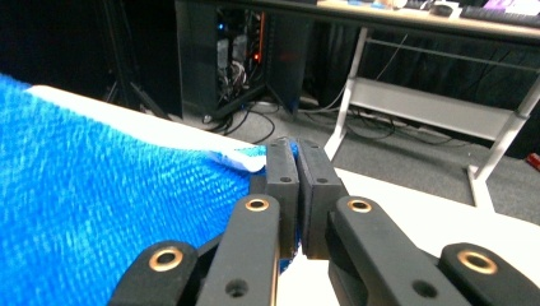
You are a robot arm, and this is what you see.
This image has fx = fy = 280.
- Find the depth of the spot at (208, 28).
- Roughly 1.328 metres from the viewpoint.
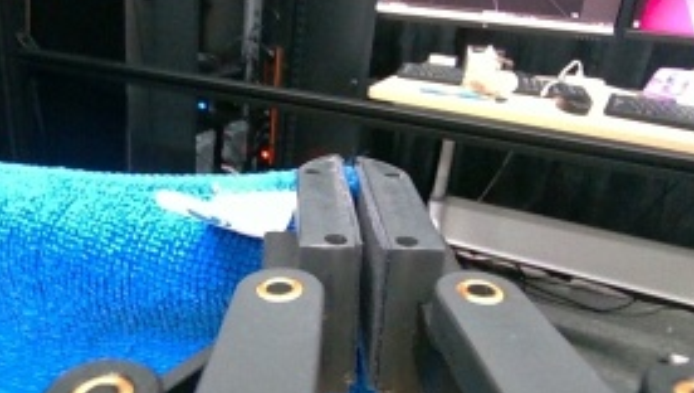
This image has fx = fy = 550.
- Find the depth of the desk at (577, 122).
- Roughly 1.047 metres from the viewpoint.
